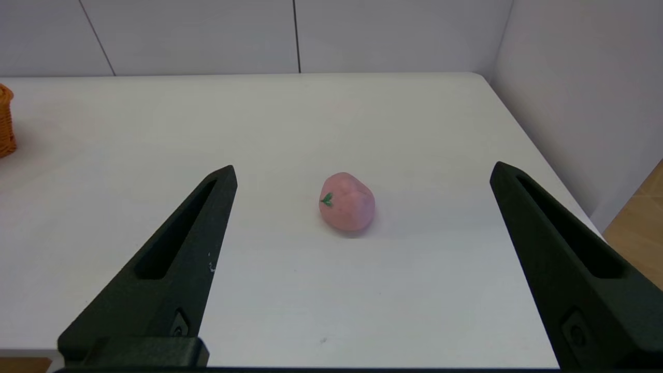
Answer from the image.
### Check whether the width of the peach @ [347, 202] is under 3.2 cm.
No.

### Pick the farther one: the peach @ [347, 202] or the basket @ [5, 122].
The basket.

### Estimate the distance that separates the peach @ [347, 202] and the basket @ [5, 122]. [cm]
49 cm.

